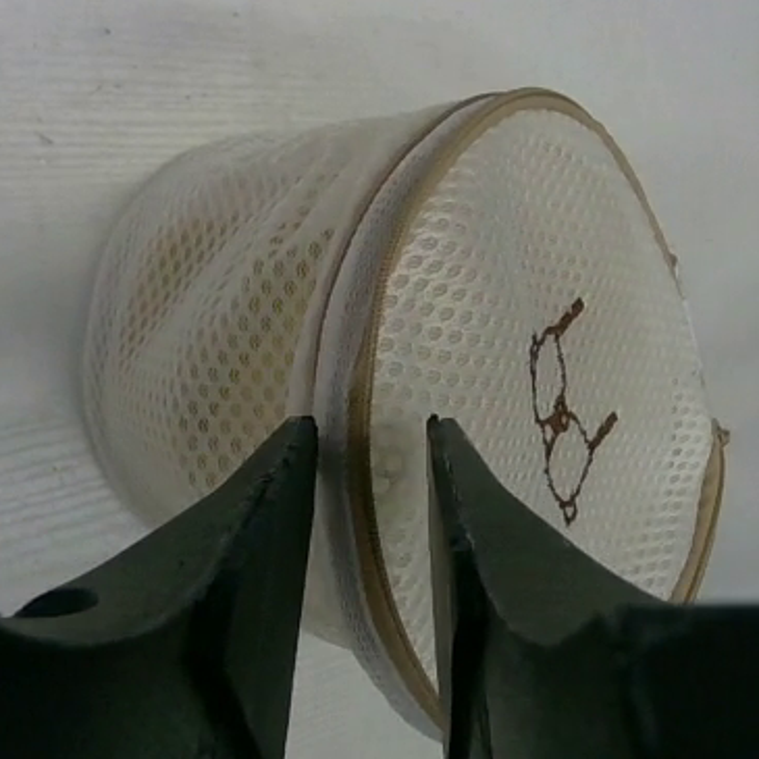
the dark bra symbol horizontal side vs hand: Right
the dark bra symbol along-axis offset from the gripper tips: 3 cm
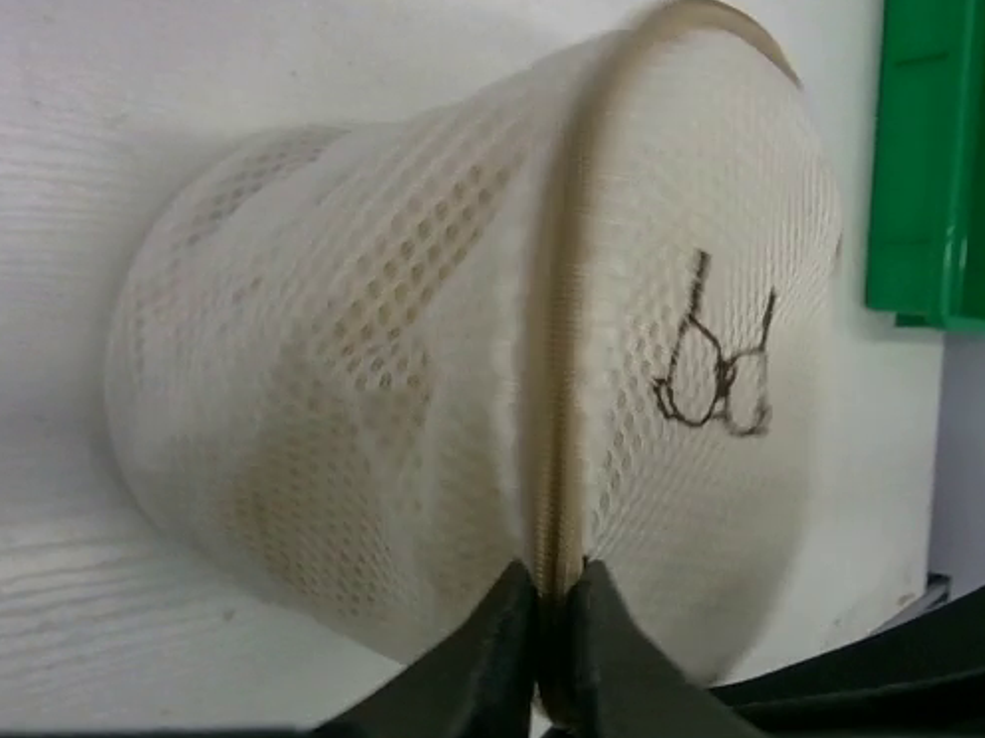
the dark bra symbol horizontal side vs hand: Right
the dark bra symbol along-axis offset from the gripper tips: 5 cm
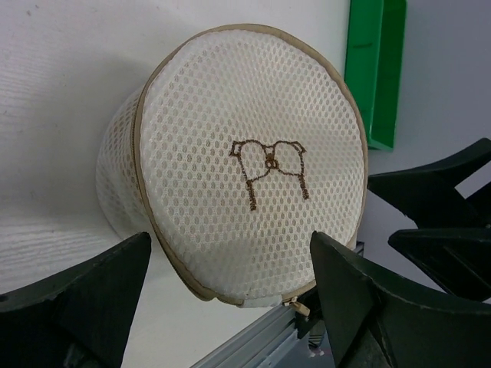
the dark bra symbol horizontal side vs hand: Right
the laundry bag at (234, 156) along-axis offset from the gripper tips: 4 cm
